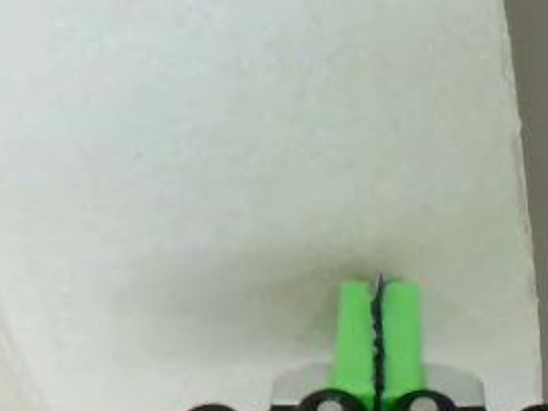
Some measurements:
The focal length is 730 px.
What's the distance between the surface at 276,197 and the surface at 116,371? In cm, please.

Approximately 5.7 centimeters.

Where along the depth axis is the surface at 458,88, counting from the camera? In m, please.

0.115 meters, roughly.

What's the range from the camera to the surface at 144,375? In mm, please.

153 millimeters from the camera.

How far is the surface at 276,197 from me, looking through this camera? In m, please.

The surface at 276,197 sits about 0.129 meters away.

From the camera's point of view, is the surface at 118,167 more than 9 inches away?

no

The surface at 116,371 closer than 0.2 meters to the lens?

yes

